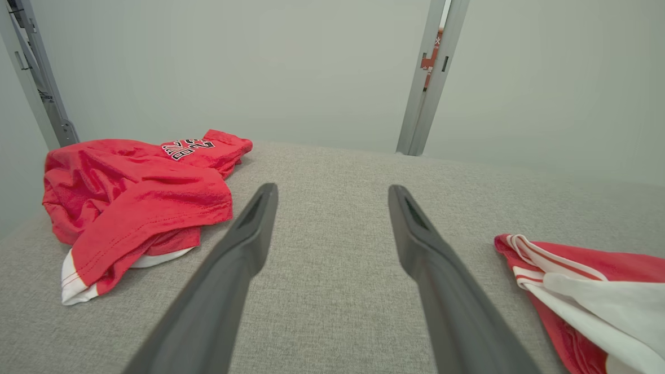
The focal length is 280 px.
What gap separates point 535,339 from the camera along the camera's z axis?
0.206m

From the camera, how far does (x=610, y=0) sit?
563 mm

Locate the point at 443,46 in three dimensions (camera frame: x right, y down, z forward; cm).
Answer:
(25.8, -32.6, 63.1)

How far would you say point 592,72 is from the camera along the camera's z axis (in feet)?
2.116

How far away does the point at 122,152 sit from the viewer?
32.9 cm

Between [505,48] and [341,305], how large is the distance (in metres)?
0.701

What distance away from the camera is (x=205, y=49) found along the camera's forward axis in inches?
25.32

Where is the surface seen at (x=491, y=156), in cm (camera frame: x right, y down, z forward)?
(44.3, -8.6, 77.5)

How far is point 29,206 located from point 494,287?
84.0 cm

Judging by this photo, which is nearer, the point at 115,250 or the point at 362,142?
the point at 115,250

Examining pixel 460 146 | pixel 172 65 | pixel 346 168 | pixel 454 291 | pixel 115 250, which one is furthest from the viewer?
pixel 460 146

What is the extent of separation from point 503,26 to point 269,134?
2.026 ft

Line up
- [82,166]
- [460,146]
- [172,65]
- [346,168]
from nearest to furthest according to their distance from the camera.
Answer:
[82,166]
[346,168]
[172,65]
[460,146]

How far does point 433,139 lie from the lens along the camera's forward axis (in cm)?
75.5

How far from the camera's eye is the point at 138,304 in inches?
7.77

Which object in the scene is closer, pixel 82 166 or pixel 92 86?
pixel 82 166

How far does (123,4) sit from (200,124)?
32.3cm

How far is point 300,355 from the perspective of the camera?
0.183 meters

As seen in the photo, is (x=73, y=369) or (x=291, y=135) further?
(x=291, y=135)

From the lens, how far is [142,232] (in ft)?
0.686

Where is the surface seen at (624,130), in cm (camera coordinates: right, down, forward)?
(78.1, -15.2, 72.0)

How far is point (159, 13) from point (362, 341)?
0.783 meters

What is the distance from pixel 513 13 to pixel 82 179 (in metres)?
0.810
